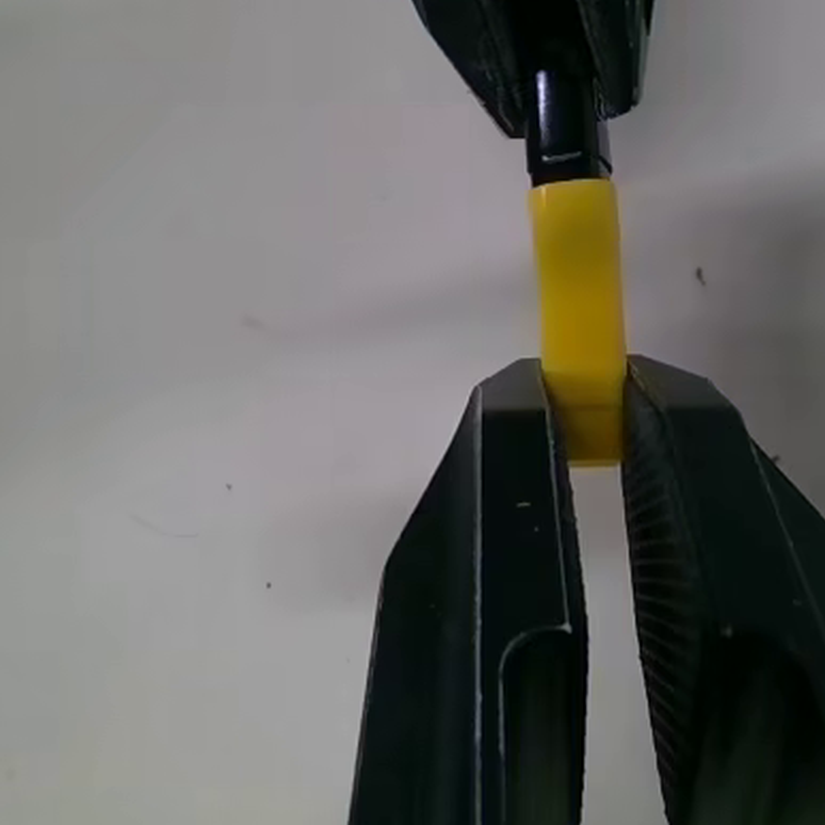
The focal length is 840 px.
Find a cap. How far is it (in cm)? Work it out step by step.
Pixel: (576, 312)
Edge pixels: (571, 181), (593, 466)
Span in the image = √((593 − 571)² + (466 − 181)²) = 286 px
True span ≈ 3.2 cm
Distance from the camera = focal length × true span ÷ span in the image = 840 × 3.2 ÷ 286 = 9.4 cm
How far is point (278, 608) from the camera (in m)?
0.14
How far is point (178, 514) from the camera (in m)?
0.15
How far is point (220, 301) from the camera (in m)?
0.16
